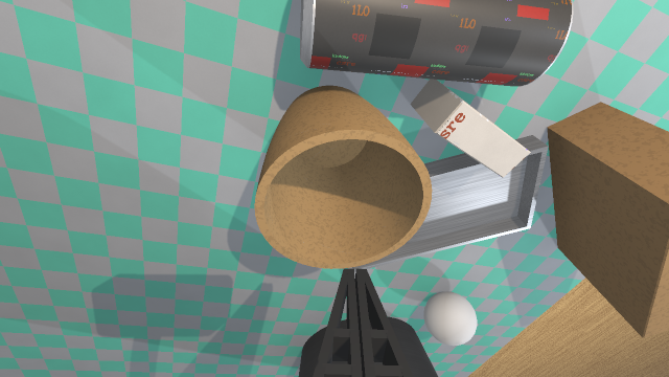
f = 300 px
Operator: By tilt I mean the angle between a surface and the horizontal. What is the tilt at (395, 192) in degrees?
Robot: 85
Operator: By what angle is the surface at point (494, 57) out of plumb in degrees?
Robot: 73
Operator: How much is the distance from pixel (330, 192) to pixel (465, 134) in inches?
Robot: 3.8
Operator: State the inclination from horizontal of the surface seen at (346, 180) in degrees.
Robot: 81
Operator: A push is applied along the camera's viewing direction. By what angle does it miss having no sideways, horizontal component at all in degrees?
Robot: 37
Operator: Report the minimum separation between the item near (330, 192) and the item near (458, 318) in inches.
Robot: 7.6
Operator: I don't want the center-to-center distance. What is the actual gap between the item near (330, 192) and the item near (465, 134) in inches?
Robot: 0.8
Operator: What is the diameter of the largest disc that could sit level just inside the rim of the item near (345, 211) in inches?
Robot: 3.1
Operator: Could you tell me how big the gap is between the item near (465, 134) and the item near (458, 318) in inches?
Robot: 7.1
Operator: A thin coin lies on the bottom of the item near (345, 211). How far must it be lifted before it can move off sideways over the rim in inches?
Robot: 3.5
